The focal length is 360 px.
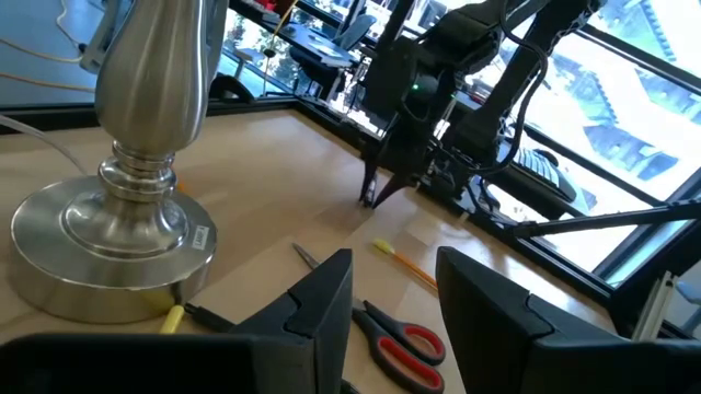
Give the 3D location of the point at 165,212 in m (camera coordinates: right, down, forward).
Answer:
(-0.139, 0.009, 0.261)

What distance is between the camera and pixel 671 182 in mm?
3101

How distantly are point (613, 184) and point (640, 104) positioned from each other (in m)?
0.719

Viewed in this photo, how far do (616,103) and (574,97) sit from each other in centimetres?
33.5

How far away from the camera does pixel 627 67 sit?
9.909 feet

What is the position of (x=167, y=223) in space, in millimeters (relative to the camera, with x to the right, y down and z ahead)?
(-138, 17, 260)

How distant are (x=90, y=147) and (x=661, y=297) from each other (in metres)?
0.826

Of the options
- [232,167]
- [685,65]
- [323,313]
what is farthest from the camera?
[685,65]

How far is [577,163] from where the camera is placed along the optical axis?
10.855ft

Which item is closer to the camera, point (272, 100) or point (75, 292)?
point (75, 292)

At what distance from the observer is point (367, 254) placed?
0.435m

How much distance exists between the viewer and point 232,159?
0.476 meters

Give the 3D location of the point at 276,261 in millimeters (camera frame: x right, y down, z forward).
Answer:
(-77, 60, 353)

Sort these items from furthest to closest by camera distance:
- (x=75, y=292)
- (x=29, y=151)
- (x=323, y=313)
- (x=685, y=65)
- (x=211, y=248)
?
(x=685, y=65) → (x=29, y=151) → (x=211, y=248) → (x=75, y=292) → (x=323, y=313)

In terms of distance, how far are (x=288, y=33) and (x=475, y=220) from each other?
1824 millimetres

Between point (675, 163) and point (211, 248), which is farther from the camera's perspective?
point (675, 163)

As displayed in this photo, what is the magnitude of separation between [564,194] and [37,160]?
41.23 inches

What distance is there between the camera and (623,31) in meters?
2.963

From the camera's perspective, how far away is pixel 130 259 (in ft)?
0.774

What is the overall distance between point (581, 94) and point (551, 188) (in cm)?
289.1

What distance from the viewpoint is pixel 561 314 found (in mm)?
64

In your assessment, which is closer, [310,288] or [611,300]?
[310,288]

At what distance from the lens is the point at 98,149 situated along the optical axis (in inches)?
14.36
